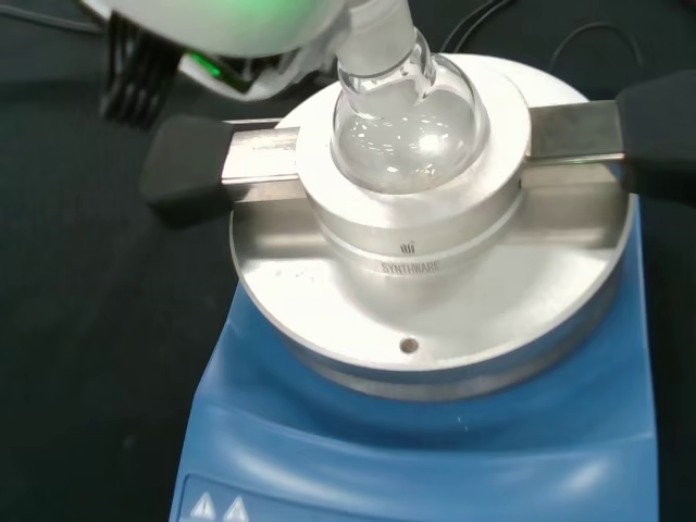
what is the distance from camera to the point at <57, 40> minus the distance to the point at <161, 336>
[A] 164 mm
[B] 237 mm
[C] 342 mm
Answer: A
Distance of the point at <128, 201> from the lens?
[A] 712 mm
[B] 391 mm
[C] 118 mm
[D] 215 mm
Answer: B
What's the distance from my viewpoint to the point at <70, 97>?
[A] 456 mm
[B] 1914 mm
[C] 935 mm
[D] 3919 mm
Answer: A
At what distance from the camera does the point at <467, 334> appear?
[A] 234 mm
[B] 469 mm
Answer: A
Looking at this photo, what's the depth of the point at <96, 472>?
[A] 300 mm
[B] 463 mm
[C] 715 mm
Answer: A
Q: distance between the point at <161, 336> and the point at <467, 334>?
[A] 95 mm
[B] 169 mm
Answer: B
